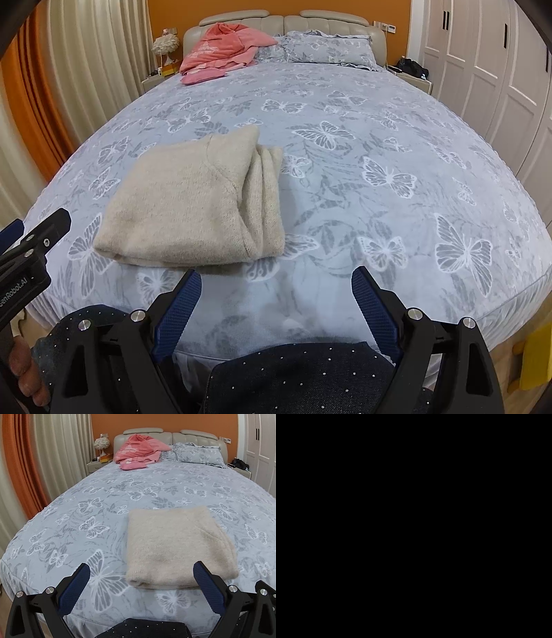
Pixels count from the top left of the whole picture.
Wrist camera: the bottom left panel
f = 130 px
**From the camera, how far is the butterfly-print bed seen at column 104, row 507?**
Looks like 512 mm.

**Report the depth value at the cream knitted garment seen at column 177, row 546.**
About 239 mm from the camera.

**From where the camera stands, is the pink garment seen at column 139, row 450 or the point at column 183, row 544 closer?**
I'd say the point at column 183, row 544.

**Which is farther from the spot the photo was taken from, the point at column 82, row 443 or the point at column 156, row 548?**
It's the point at column 82, row 443.

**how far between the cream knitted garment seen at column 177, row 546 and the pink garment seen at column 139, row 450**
Somewhere around 1408 mm.

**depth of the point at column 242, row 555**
Around 259 mm.

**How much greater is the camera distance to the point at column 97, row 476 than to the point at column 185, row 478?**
Approximately 164 mm.

